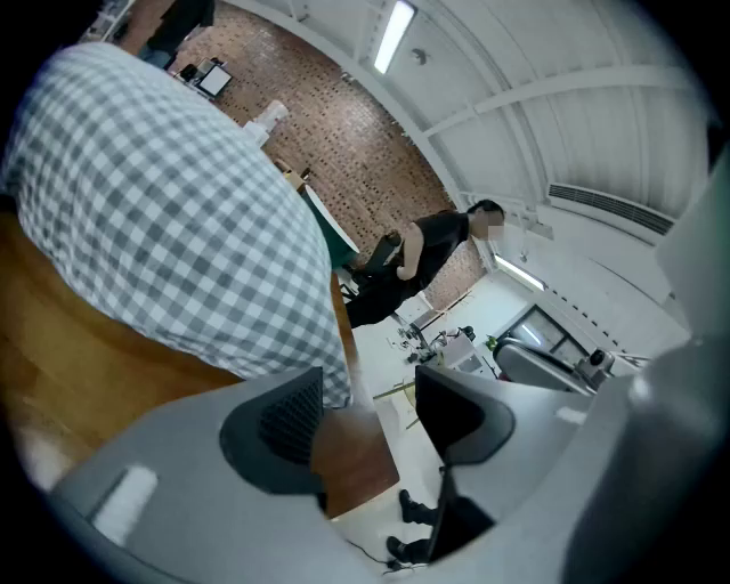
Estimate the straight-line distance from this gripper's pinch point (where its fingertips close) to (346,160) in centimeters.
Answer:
336.3

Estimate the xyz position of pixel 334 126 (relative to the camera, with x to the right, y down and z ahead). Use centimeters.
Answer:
(-58.5, -266.9, 226.0)

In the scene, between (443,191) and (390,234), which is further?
(443,191)

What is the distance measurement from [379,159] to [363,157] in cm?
29.4

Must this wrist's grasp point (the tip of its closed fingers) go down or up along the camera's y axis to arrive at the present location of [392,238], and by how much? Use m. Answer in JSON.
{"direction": "up", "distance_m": 0.693}

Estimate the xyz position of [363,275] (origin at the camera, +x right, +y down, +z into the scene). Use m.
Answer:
(-0.089, -0.133, 2.407)

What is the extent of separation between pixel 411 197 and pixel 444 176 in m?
0.89

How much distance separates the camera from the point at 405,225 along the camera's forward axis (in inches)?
137.89

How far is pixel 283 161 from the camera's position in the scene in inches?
93.19

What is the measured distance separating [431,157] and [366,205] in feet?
5.43

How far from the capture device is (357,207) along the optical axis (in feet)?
10.09

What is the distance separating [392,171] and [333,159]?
3.624 ft

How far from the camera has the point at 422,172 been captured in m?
3.01

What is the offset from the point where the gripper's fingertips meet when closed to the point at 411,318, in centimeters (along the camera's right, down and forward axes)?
(105.2, 81.3, 418.9)

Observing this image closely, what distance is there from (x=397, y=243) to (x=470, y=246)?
2929 millimetres

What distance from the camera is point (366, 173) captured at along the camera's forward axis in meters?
2.81

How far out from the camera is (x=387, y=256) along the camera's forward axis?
95.91 inches

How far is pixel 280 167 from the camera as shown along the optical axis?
2126 millimetres

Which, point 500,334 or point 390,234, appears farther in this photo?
point 500,334

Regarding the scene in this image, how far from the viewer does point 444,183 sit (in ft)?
10.40

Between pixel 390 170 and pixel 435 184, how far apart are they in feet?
3.34

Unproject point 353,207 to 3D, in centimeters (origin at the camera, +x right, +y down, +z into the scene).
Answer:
(-31.0, -145.6, 305.7)

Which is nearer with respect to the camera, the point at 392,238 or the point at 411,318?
the point at 392,238

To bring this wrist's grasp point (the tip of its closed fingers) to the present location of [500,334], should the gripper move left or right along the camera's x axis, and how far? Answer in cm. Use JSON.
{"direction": "right", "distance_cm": 334.1}

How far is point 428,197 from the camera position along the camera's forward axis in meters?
3.31
